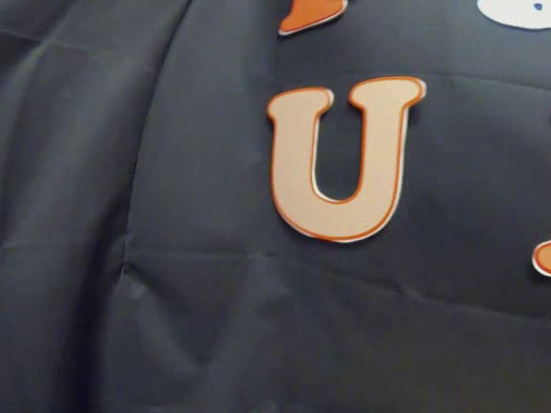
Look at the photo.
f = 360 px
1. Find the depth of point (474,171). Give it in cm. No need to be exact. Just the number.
48
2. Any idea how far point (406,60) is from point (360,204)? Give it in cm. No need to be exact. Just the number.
31
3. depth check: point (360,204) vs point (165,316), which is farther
point (165,316)
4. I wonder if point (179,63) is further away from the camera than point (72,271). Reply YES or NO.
YES.
